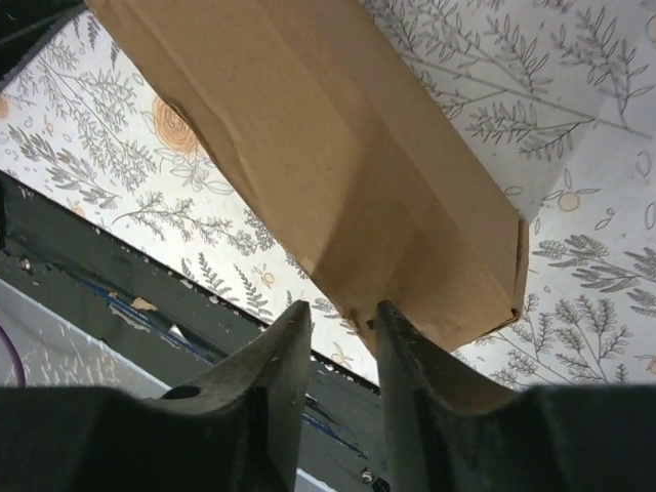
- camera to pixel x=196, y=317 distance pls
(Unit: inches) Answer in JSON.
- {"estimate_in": 13.8}
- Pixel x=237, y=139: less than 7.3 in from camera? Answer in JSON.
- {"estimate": true}
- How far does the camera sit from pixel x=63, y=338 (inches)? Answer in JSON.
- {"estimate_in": 17.4}
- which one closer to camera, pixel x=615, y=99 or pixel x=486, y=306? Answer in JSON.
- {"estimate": "pixel x=486, y=306"}
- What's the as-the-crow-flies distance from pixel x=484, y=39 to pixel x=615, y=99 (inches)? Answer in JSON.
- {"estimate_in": 2.4}
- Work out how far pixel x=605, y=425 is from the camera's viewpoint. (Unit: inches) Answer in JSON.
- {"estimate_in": 1.2}
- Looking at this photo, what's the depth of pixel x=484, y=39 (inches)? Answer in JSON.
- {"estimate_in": 7.7}
